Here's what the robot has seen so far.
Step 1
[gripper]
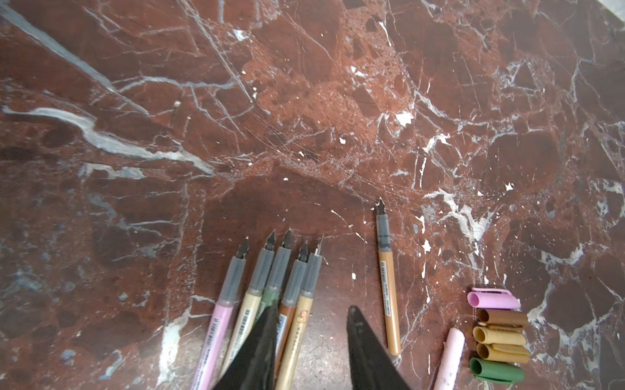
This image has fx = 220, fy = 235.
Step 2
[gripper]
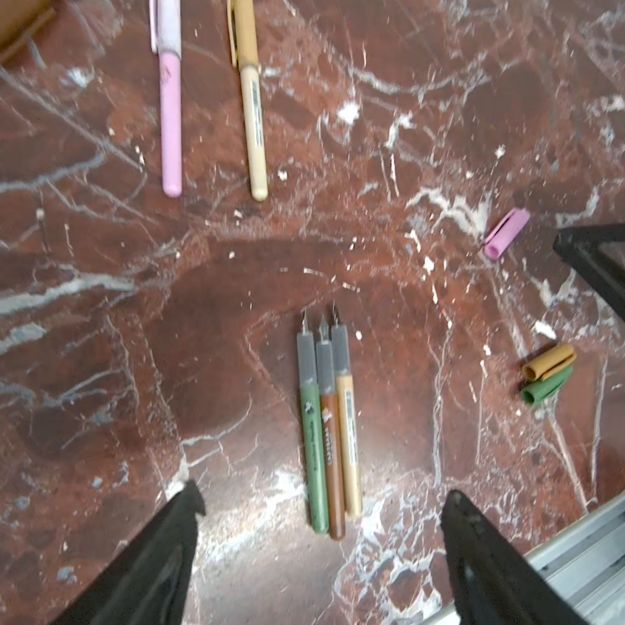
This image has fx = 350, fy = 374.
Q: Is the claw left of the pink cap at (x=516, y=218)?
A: yes
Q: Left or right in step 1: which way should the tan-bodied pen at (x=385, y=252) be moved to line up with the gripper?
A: left
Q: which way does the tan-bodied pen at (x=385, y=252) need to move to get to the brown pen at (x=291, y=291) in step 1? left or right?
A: left
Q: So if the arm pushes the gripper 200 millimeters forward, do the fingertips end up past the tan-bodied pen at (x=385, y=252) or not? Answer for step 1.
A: yes
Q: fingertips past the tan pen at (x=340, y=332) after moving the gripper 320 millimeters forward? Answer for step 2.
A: yes
